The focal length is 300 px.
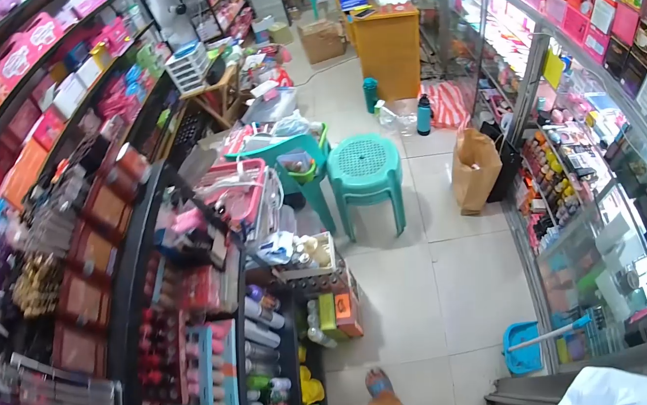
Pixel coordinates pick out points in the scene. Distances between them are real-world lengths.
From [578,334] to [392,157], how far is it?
3.851 feet

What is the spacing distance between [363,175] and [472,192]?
0.599 metres

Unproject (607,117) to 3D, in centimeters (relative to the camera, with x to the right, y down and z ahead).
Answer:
(104.5, -37.1, 72.0)

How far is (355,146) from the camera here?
1353mm

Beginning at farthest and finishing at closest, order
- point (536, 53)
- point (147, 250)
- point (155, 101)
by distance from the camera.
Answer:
point (155, 101)
point (536, 53)
point (147, 250)

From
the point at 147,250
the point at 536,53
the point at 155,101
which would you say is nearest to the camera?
the point at 147,250

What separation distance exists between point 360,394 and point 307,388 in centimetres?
27.2

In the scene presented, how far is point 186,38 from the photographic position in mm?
2110

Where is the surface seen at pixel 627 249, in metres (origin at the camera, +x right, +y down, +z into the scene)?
(1.004, 0.117, 0.608)

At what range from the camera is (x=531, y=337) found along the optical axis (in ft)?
3.393

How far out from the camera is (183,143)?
206.6 centimetres

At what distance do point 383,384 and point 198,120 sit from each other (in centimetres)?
207.9

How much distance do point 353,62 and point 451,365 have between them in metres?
2.440

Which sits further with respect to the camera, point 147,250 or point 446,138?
point 446,138

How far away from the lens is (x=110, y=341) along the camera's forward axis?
0.319m

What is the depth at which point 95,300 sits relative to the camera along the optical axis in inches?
12.80

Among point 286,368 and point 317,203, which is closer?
point 286,368

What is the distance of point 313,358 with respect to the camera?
4.043 feet

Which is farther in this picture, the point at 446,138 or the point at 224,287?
the point at 446,138

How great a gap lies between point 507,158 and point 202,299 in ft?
4.643

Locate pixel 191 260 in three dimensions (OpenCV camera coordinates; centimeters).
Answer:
(-28.6, 11.6, 59.7)

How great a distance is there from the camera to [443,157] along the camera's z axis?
1.712 metres

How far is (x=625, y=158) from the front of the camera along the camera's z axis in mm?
554
